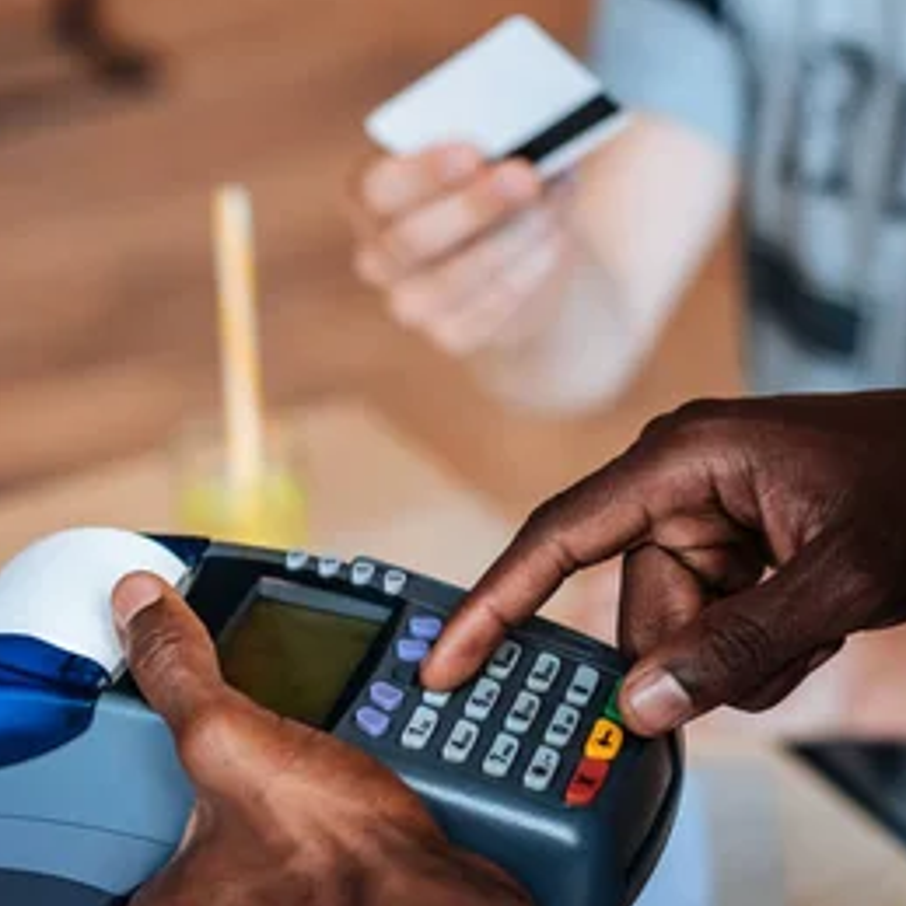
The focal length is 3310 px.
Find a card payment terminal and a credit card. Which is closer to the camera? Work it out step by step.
Card payment terminal: pixel (292, 641), depth: about 84.6 cm
Credit card: pixel (505, 103), depth: about 108.0 cm
Depths: 84.6 < 108.0
Answer: card payment terminal
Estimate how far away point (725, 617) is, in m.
0.851
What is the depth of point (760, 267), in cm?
139.6
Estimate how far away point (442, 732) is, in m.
0.833
